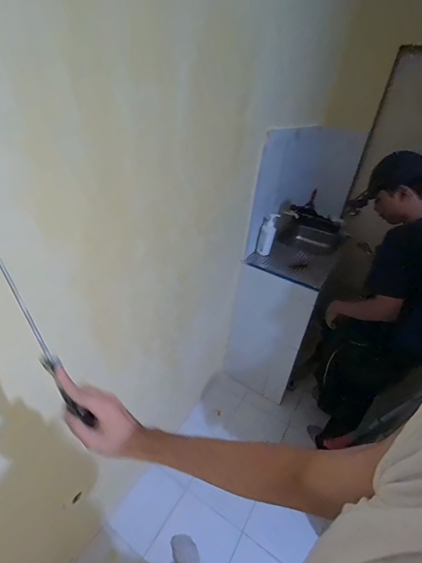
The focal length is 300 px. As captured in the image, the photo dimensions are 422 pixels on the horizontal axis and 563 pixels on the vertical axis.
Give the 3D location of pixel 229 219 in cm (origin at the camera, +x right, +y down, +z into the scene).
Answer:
(8.8, -28.7, 139.7)

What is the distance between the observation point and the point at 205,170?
1296 millimetres

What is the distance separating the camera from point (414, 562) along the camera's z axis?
0.178m

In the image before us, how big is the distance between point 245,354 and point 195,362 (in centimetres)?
28.6

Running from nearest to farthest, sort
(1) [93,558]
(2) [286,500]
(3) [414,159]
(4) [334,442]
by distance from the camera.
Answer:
1. (2) [286,500]
2. (3) [414,159]
3. (1) [93,558]
4. (4) [334,442]

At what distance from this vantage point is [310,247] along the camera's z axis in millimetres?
2006

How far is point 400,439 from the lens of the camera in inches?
9.39

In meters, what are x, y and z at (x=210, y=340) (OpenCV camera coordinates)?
(-0.001, 0.328, 1.665)

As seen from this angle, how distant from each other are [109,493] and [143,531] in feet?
0.653

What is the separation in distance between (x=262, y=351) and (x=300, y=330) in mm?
256

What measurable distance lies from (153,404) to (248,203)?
1167mm

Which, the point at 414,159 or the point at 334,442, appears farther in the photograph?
the point at 334,442

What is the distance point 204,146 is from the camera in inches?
48.16

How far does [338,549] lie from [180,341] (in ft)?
4.759

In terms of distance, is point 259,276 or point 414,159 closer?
point 414,159

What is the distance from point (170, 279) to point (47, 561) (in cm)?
119.8

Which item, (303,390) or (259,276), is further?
(303,390)

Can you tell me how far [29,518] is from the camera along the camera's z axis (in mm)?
1129

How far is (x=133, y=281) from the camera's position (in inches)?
61.17

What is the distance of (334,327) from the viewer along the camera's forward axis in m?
1.276

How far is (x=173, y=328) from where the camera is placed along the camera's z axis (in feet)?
5.369

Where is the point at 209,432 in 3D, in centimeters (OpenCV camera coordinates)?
(-0.9, 84.4, 167.2)

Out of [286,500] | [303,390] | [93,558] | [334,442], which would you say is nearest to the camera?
[286,500]
